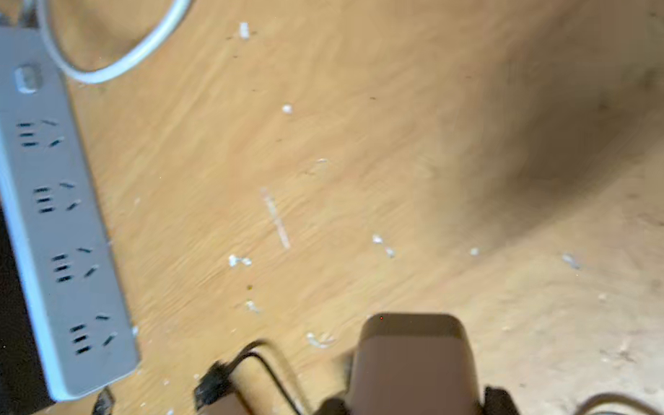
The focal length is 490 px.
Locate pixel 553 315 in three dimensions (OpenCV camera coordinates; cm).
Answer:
(7.7, 3.4, 16.3)

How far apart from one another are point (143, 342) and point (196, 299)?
0.068 m

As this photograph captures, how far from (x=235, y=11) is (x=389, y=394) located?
20.5 centimetres

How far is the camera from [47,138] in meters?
0.343

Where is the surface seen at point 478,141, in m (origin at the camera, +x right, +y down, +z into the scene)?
(0.054, -0.022, 0.169)

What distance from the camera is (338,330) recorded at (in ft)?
0.754

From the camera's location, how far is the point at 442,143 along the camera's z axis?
0.586 feet

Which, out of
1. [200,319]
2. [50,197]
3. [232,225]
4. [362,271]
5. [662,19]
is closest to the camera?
[662,19]

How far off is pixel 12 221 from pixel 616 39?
346mm

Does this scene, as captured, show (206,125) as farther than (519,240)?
Yes

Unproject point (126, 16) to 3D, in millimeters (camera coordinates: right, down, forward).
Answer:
(-121, -109, 300)

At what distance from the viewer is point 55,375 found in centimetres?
32.1

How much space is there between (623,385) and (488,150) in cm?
8.3

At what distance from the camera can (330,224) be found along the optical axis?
0.729ft

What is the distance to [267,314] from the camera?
0.854ft

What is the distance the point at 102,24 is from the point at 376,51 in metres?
0.213

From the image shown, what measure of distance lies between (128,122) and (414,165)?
0.206m

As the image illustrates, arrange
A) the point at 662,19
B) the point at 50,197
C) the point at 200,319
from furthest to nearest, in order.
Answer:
1. the point at 50,197
2. the point at 200,319
3. the point at 662,19

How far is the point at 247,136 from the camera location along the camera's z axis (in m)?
0.249

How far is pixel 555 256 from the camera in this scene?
159 mm

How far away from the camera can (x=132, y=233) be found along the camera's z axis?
0.332 m

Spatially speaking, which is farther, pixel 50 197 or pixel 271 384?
pixel 50 197

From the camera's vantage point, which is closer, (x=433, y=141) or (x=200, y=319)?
(x=433, y=141)
